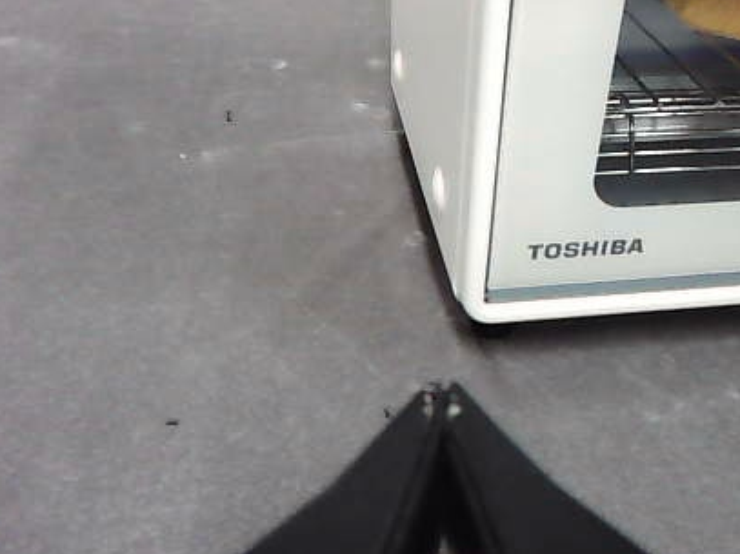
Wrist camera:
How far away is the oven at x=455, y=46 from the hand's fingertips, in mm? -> 174 mm.
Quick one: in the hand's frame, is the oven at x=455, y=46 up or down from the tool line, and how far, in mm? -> Up: 37 mm.
